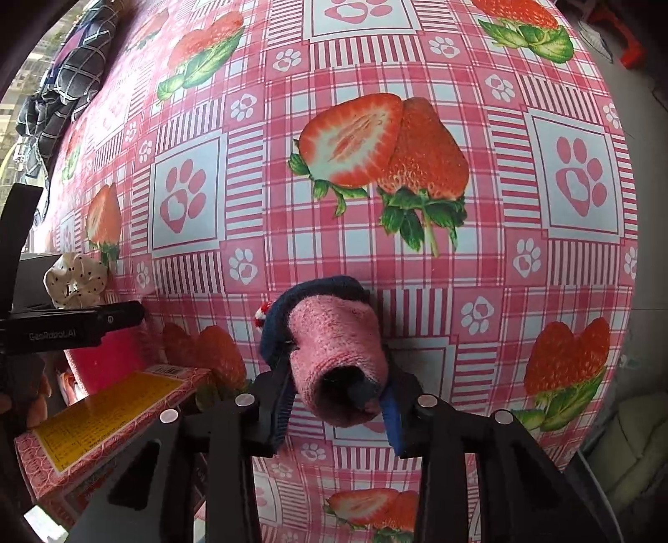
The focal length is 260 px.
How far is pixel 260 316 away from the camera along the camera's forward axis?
15.0 centimetres

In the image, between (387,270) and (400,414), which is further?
(387,270)

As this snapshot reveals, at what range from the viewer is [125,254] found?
0.569 feet

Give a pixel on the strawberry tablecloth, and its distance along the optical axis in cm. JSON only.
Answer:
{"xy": [418, 251], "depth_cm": 13.0}

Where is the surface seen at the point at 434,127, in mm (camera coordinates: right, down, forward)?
(55, -88, 117)

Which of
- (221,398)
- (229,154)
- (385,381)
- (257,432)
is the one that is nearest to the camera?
(257,432)

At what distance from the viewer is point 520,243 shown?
4.62 inches

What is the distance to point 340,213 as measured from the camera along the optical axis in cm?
13.5

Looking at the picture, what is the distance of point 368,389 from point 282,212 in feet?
0.34

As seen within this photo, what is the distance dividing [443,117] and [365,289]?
0.11 m

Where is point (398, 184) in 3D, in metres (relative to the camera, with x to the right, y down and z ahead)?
(0.033, -0.053, 0.127)

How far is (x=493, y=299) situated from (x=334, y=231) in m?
0.10

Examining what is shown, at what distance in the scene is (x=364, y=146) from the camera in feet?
0.42

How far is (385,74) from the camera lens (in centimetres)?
11.6

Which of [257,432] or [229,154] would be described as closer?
[257,432]

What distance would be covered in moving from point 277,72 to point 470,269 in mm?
175

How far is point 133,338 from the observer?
172mm

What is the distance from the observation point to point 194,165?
0.15 meters
